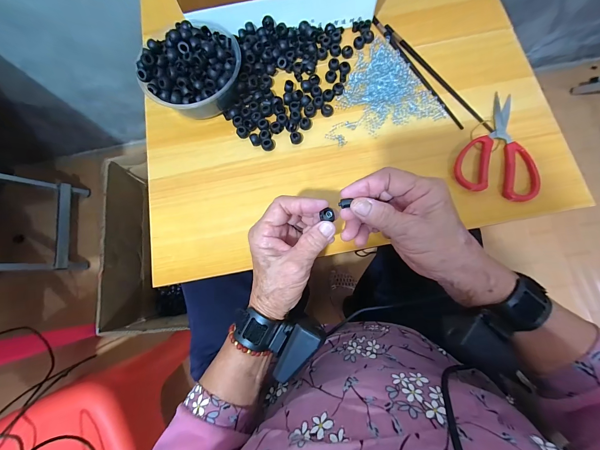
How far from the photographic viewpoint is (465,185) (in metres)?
0.352

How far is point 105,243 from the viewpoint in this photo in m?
0.605

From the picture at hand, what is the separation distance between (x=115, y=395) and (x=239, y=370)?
0.441 meters

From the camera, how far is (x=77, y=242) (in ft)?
2.901

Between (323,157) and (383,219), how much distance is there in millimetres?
174

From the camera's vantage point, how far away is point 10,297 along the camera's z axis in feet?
3.238

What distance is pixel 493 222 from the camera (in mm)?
360

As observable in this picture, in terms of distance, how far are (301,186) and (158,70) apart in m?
0.249

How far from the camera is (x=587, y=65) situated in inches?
37.75

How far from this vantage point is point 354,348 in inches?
13.30

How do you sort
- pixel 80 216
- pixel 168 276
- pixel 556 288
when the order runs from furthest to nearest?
pixel 80 216, pixel 556 288, pixel 168 276

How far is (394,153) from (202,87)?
284mm

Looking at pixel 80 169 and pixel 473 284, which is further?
pixel 80 169

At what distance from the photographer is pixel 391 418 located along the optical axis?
0.736 ft

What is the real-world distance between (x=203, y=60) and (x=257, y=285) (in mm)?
303

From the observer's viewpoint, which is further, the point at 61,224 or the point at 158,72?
the point at 61,224

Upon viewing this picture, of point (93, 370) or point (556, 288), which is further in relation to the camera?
point (556, 288)

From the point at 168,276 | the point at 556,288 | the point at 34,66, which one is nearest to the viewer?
the point at 168,276

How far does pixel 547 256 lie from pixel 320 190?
904 millimetres

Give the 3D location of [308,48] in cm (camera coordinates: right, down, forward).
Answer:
(1.4, -27.7, 40.5)

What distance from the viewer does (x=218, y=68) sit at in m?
0.351

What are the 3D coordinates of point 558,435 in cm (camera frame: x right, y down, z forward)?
(28.7, 23.3, 28.7)

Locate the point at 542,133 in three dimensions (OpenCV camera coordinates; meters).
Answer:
(0.344, -0.130, 0.367)
